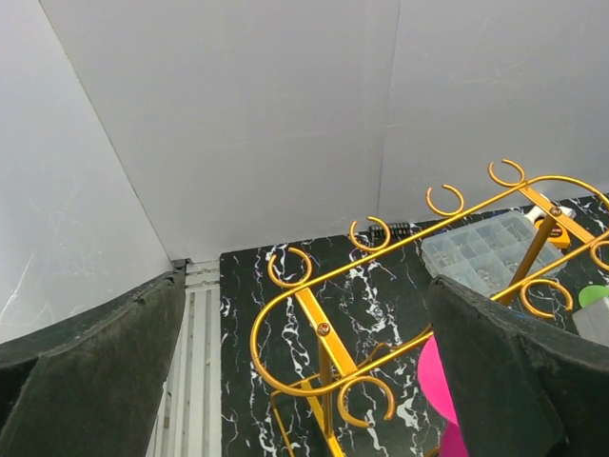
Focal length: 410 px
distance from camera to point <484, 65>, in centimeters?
59.5 centimeters

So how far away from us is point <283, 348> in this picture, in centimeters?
64.2 centimeters

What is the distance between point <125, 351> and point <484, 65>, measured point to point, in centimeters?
64.1 centimeters

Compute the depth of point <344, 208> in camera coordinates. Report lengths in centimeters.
75.9 centimeters

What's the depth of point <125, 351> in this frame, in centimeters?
10.3 centimeters

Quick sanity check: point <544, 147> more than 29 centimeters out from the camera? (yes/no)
yes

